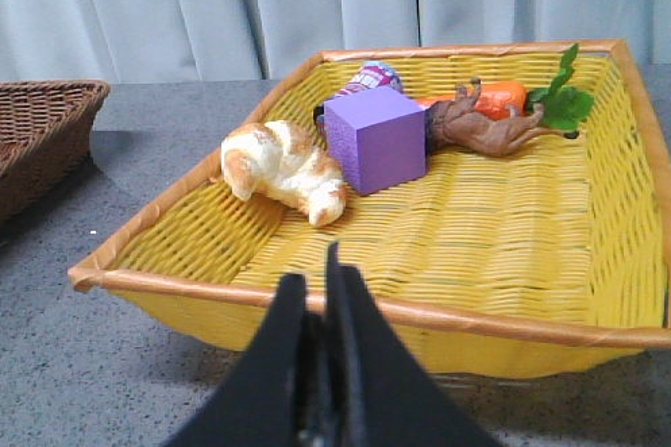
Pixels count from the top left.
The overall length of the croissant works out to 95 mm.
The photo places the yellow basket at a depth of 406 mm.
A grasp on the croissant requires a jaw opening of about 56 mm.
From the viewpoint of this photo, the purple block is 490 mm away.
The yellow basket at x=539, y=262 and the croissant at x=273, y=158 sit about 186 mm from each other.
